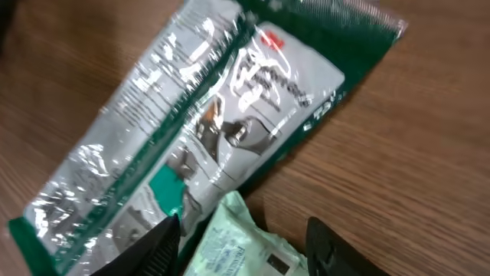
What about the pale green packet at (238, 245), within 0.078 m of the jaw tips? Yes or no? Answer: yes
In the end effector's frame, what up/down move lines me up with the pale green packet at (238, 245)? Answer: down 0.038 m
